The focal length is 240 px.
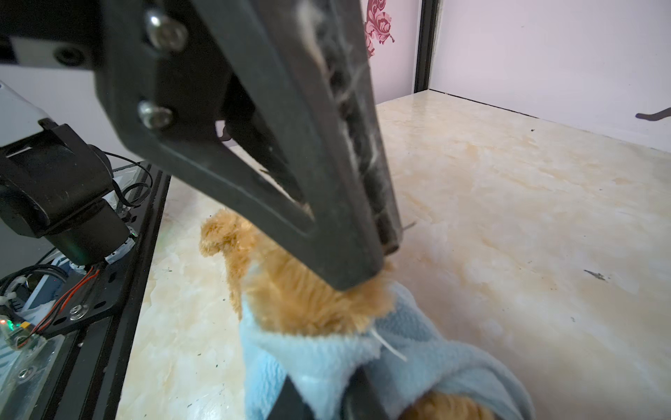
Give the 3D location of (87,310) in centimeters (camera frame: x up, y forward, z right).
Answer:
(-10.7, 23.9, -24.2)

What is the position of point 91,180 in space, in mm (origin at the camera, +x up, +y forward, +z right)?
(18, 245, -244)

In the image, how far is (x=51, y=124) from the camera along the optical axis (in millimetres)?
232

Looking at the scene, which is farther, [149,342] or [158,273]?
[158,273]

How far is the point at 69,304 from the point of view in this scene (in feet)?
0.812

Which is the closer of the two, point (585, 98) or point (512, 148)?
point (512, 148)

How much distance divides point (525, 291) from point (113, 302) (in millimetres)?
402

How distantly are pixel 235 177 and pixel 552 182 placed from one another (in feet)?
1.371

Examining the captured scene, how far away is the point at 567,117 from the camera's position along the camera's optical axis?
45.5 centimetres

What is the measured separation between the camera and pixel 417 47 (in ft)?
2.260

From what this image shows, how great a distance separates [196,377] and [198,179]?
20.3cm

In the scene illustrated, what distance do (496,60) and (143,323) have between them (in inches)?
30.35

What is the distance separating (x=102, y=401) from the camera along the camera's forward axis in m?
0.186

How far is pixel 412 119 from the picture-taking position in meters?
0.540

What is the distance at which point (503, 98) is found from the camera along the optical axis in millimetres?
547

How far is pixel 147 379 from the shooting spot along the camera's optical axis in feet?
0.642

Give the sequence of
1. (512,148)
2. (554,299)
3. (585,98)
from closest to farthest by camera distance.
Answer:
(554,299), (512,148), (585,98)

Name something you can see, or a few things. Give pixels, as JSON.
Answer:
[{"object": "blue shirt", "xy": [418, 349]}]
